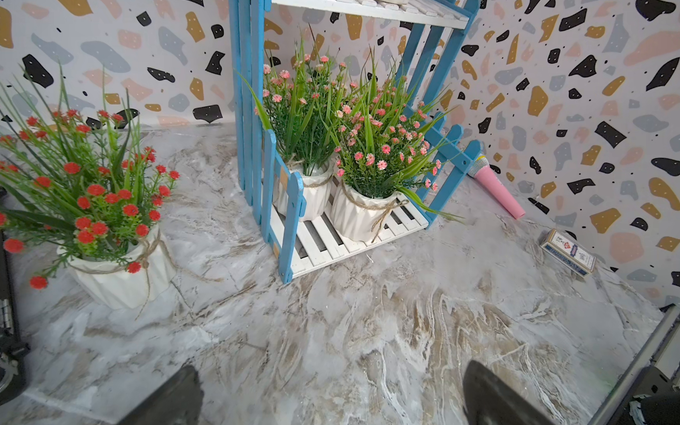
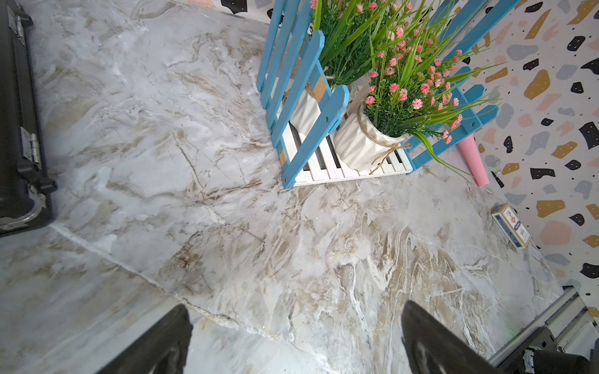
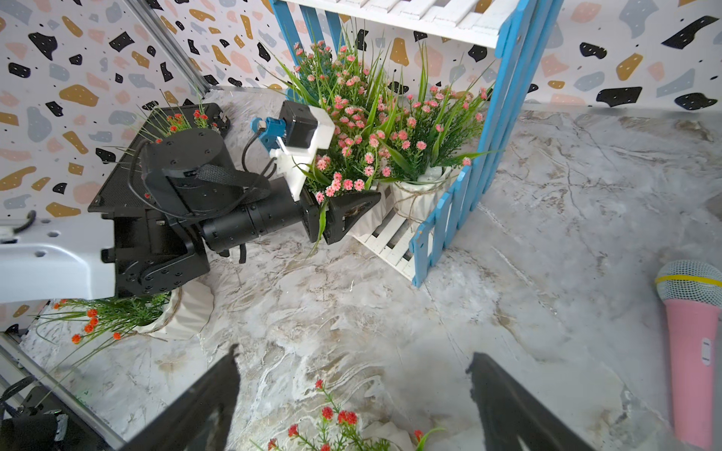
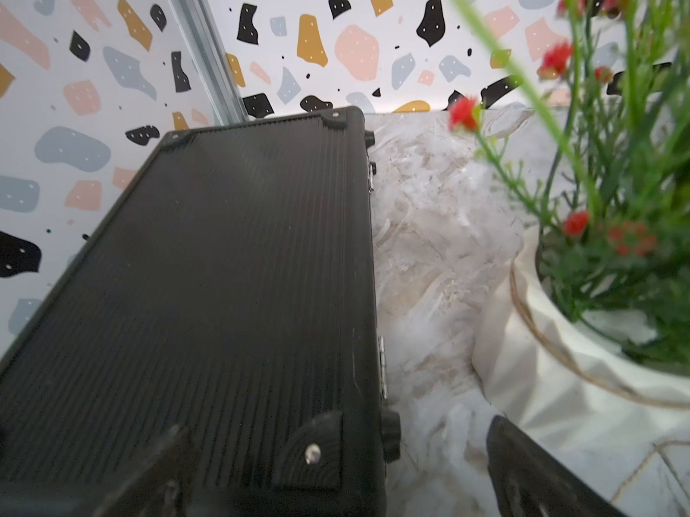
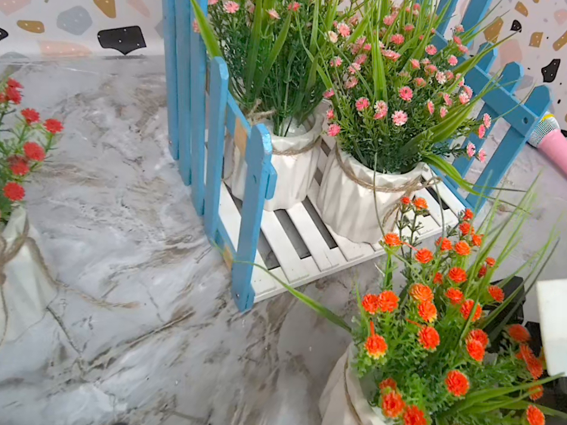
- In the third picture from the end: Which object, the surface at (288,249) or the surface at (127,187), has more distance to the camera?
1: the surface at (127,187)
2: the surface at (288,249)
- 1: the surface at (127,187)
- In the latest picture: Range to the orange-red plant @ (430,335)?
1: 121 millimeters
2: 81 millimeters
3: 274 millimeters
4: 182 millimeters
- 4: 182 millimeters
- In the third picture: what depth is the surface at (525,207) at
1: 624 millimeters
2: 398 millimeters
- 2: 398 millimeters
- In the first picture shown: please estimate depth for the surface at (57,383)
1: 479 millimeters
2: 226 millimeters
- 2: 226 millimeters
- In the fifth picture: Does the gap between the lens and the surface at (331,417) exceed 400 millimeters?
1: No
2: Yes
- 1: No
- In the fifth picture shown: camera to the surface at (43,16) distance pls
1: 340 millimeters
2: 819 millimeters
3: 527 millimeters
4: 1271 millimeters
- 3: 527 millimeters
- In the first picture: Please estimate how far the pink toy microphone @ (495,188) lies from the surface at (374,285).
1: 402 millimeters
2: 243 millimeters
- 1: 402 millimeters
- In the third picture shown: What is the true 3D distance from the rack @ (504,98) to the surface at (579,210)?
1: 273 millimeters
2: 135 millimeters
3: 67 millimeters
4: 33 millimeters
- 1: 273 millimeters
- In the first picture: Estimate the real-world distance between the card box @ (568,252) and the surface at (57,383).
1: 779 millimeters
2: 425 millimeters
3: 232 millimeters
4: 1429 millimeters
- 1: 779 millimeters
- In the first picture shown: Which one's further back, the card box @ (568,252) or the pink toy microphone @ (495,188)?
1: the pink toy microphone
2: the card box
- 1: the pink toy microphone
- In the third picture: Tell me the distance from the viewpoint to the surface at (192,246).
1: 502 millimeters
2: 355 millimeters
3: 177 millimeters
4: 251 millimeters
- 4: 251 millimeters
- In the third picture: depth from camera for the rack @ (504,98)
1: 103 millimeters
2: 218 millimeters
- 2: 218 millimeters
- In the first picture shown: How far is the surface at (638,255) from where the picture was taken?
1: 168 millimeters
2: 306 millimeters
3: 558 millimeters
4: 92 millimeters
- 3: 558 millimeters
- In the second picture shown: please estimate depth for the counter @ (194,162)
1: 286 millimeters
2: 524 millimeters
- 1: 286 millimeters
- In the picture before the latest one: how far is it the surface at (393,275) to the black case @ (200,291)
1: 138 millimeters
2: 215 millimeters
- 1: 138 millimeters
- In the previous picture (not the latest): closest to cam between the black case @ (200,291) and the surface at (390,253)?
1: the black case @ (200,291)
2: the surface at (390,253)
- 1: the black case @ (200,291)
